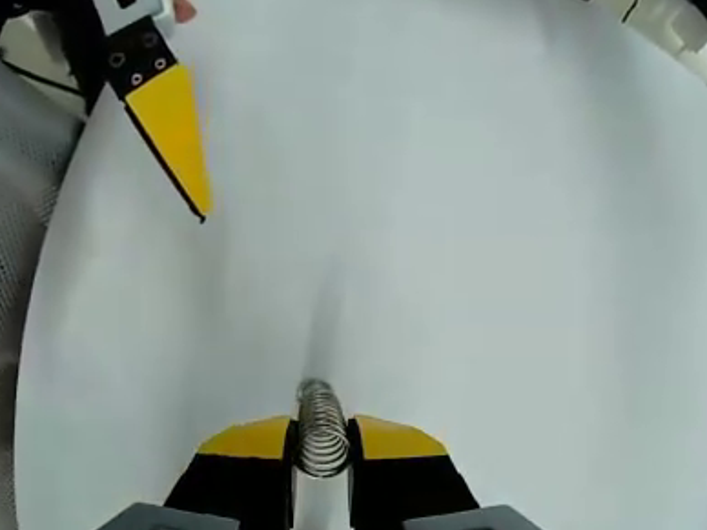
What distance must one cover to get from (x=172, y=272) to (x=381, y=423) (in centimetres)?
13.0

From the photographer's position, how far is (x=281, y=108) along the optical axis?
0.688 ft

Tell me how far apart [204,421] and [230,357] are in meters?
0.04

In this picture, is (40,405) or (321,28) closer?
(40,405)

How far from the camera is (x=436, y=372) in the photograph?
19.0 centimetres

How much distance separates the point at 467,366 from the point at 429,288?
4.7 cm

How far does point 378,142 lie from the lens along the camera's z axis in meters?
0.21

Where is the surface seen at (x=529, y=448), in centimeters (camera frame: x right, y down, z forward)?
(10.4, 10.5, 18.9)

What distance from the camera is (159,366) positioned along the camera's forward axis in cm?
16.7

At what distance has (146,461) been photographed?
0.15 m

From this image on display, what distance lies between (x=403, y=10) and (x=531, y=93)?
115 millimetres

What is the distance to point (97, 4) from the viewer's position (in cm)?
8.3

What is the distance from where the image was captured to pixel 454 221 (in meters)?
0.21

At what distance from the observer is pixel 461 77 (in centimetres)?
23.9

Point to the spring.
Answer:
[325,428]

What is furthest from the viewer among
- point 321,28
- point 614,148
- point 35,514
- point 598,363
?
point 614,148

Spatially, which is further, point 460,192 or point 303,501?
point 460,192

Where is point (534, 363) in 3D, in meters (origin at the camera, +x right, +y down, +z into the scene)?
(0.105, 0.056, 0.201)
